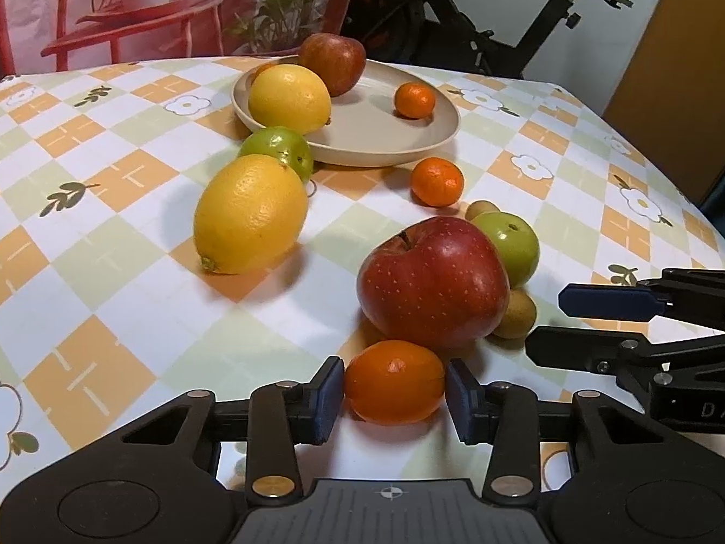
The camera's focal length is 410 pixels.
Prompt: The apple at x=435, y=285: how wide in mm?
Response: Close to 61mm.

Prompt: How much distance separates the camera from the green fruit at x=281, y=143 in mm?
Response: Approximately 222mm.

Prompt: How far off is the beige plate from whoever took this picture in mm?
Response: It's about 320mm away.

Prompt: Depth reading at the yellow fruit at x=252, y=212 in mm?
Response: Roughly 173mm.

